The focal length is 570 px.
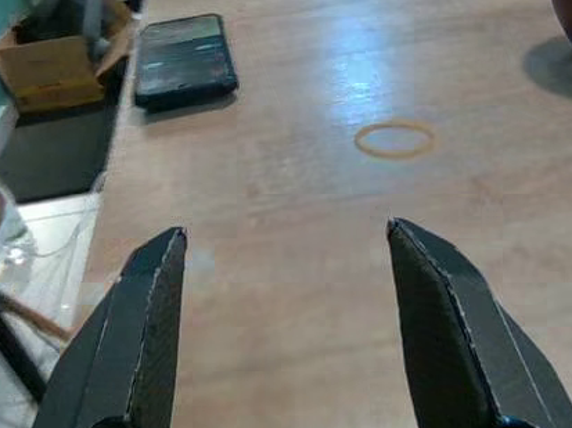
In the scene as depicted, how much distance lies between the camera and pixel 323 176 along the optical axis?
0.320 meters

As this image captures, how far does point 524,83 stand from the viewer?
14.58 inches

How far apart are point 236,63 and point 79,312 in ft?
0.839

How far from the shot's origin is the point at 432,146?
1.081 ft

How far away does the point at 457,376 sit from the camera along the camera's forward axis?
0.255ft

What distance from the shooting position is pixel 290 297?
0.256 metres

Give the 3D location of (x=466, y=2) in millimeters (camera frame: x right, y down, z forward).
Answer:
(155, -184, 481)

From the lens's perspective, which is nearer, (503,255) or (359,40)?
(503,255)

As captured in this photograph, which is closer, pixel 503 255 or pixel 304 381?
pixel 304 381

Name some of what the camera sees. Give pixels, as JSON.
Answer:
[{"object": "rubber band", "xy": [396, 139]}]

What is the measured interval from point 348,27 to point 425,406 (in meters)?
0.425

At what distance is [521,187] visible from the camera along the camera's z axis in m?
0.294

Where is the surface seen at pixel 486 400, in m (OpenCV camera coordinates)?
(0.024, 0.022, 0.070)

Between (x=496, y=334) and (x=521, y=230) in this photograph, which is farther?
(x=521, y=230)

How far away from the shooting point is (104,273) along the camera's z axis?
0.922 feet

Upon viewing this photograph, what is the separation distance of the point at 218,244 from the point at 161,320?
20.2 cm

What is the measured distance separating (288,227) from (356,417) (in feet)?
0.353

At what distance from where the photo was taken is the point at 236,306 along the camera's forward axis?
25.5 centimetres
